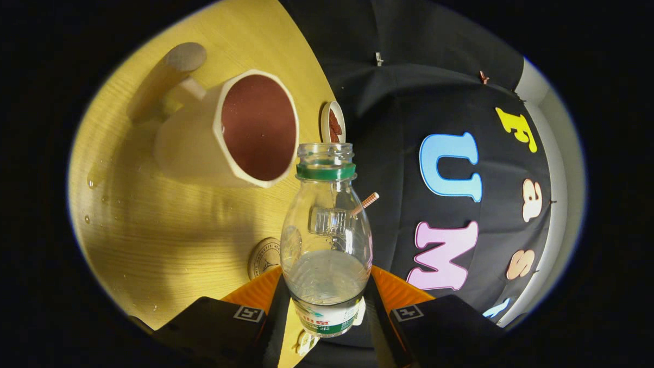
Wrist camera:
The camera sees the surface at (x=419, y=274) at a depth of 53.0 cm.
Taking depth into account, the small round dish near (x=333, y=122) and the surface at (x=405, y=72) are 66.3 cm apart.
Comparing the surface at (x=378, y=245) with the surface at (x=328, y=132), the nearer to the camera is the surface at (x=328, y=132).
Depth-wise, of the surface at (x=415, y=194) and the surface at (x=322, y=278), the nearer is the surface at (x=322, y=278).
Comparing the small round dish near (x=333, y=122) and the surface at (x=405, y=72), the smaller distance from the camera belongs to the small round dish near (x=333, y=122).
